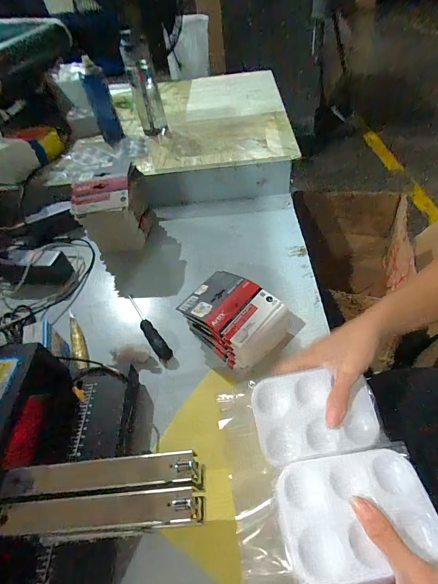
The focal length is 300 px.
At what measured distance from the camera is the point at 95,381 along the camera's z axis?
41.2 centimetres

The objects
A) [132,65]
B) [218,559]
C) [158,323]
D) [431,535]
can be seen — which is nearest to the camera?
[431,535]

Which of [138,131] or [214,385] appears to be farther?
[138,131]

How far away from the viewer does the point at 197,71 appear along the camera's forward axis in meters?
2.33

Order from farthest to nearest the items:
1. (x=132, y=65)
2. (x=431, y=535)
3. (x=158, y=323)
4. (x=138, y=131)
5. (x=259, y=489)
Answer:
(x=138, y=131) > (x=132, y=65) > (x=158, y=323) > (x=259, y=489) > (x=431, y=535)

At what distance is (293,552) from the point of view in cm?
21.0

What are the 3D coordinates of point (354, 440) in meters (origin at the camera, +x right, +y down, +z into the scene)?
(0.137, 0.150, 0.282)

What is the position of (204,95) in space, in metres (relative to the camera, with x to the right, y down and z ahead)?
(-0.045, -0.666, 1.098)

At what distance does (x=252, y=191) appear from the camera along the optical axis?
0.76 m

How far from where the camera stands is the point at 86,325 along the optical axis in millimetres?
540

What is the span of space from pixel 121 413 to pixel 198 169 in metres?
0.56

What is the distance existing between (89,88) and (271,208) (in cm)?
59.5

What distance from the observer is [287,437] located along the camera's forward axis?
277 mm

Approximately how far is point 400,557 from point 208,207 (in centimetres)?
70.4

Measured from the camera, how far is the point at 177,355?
18.74 inches

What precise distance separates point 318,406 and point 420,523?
0.12m

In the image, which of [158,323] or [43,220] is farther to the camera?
[43,220]

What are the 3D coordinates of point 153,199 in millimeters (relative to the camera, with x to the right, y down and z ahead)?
(-155, -216, 749)

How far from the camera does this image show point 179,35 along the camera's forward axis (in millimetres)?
1798

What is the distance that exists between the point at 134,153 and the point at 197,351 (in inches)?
23.38

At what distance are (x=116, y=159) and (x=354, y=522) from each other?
86.6 centimetres

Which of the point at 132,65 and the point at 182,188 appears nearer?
the point at 182,188

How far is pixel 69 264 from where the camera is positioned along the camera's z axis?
657 millimetres
